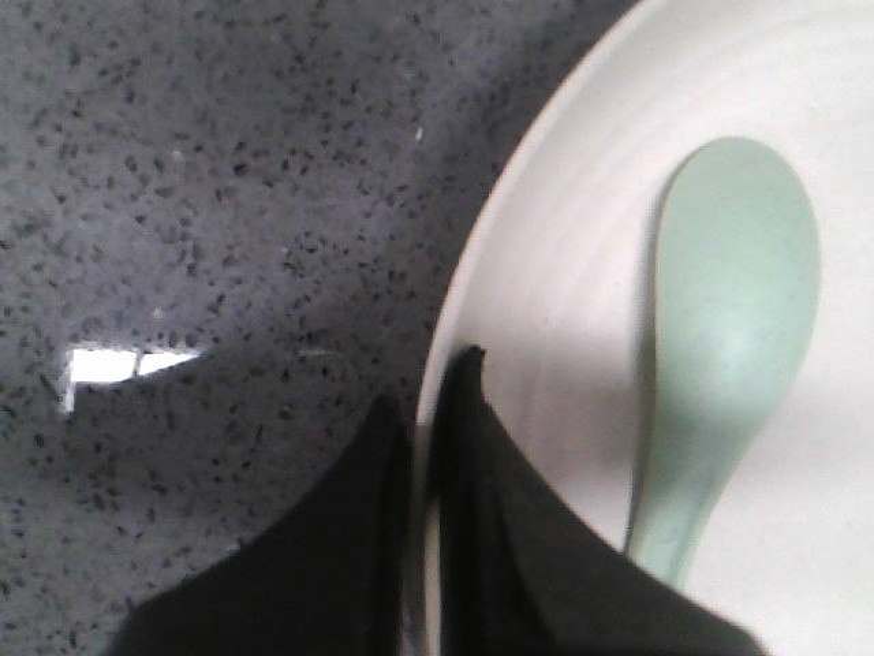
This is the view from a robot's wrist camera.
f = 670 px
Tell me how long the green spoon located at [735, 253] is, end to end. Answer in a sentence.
It's about 82 mm long.
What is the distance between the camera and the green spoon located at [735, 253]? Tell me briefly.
Approximately 148 mm.
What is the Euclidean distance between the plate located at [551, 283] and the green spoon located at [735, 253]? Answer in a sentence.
I'd say 43 mm.
